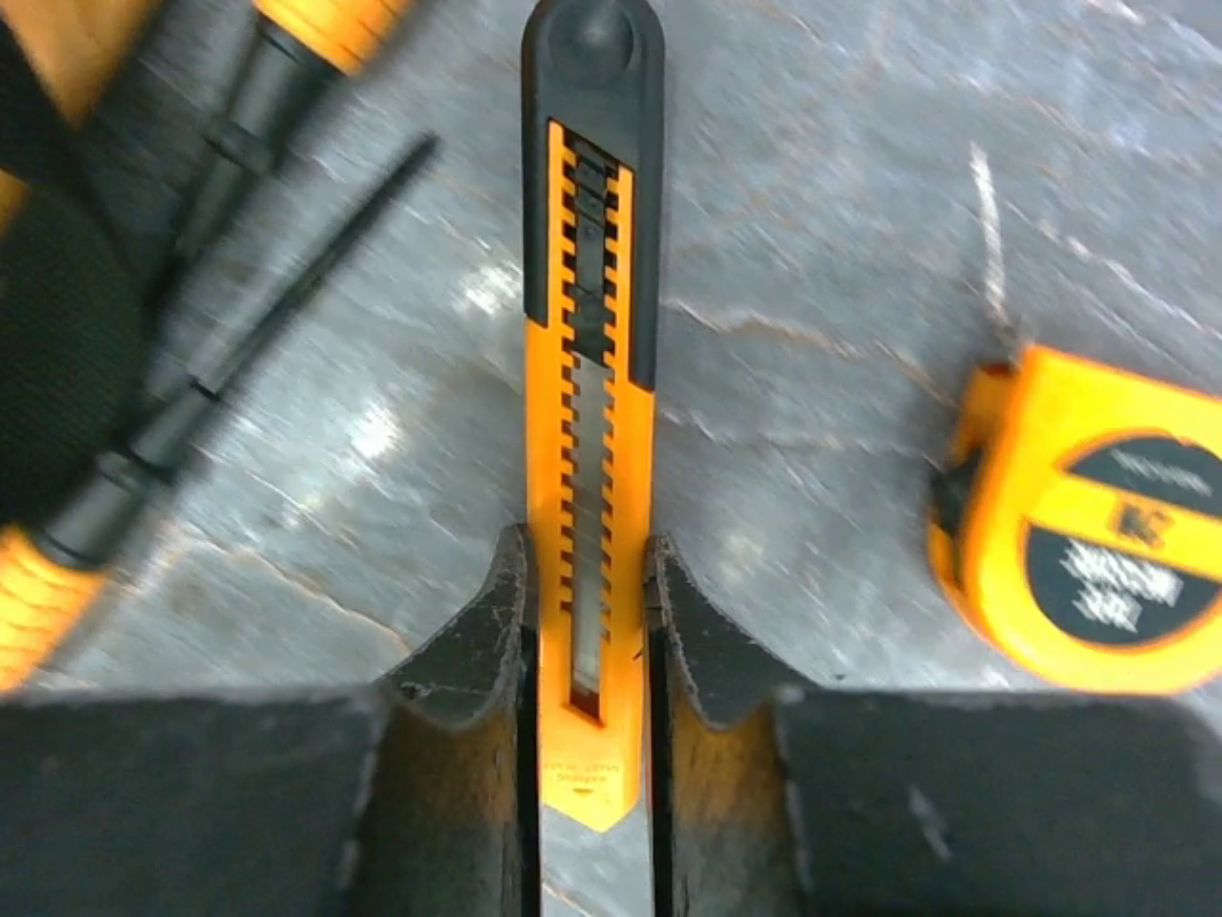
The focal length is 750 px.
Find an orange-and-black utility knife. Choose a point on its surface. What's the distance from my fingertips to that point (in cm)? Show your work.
Where the fingertips would meet: at (597, 549), depth ≈ 14.9 cm
Orange-and-black utility knife: at (592, 52), depth ≈ 12.1 cm
Forward = object depth − fingertip depth = 12.1 − 14.9 = -2.8 cm
Right of the fingertips ≈ 0.0 cm
Down from the fingertips ≈ -8.4 cm
Total distance = √(forward² + right² + down²) = √((-2.8)² + 0.0² + (-8.4)²) = 8.9 cm
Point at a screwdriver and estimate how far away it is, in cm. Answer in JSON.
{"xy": [52, 562], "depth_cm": 14.0}
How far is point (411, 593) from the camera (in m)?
0.158
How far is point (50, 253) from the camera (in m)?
0.128
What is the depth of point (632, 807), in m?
0.155
